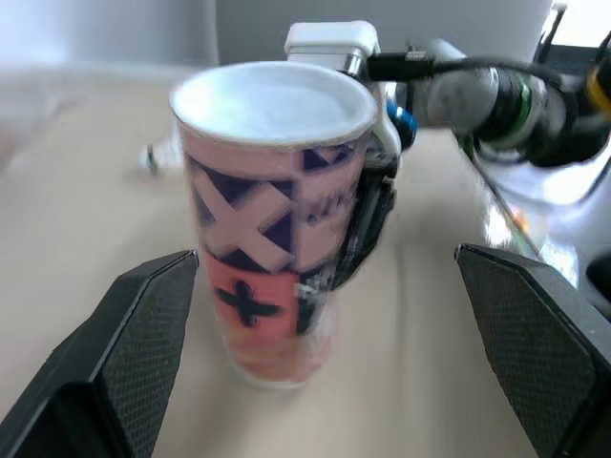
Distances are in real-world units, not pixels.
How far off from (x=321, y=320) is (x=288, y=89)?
4.39 inches

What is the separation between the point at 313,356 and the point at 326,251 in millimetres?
76

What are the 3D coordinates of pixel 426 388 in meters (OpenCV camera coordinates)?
(0.067, 0.090, 0.209)

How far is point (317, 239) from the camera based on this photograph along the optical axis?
146 mm

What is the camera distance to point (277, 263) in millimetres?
146

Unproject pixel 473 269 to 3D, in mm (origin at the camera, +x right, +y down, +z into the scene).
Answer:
(42, 10, 95)

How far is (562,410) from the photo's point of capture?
6.1 cm

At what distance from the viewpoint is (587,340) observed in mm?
58

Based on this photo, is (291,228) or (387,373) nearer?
(291,228)

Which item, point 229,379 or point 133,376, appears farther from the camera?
point 229,379

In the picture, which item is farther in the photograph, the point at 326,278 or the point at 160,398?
the point at 326,278

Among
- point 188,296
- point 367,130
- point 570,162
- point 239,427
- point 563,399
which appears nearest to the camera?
point 563,399

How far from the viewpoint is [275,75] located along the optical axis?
6.14 inches

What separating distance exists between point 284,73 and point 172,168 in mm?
259

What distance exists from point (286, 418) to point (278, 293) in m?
0.079

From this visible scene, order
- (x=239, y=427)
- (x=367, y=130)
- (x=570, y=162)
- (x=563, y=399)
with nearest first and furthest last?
(x=563, y=399), (x=367, y=130), (x=239, y=427), (x=570, y=162)

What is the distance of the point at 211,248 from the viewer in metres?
0.151

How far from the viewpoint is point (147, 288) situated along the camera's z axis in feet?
0.238

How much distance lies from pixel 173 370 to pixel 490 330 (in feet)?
0.235

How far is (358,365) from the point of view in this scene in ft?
0.719

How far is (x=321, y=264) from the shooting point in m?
0.157

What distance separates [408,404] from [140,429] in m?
0.171

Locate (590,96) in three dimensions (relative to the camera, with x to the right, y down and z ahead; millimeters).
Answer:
(228, -106, 297)
